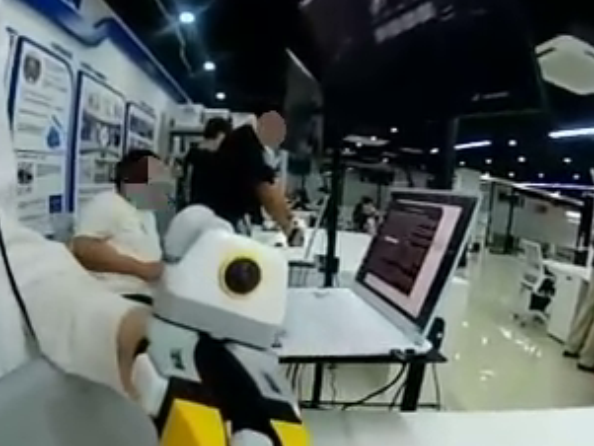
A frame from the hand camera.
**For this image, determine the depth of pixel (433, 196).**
about 0.71 meters

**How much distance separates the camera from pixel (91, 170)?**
about 2.65 meters

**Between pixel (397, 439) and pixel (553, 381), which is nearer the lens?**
pixel (397, 439)

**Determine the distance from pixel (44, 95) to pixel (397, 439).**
about 2.42 meters

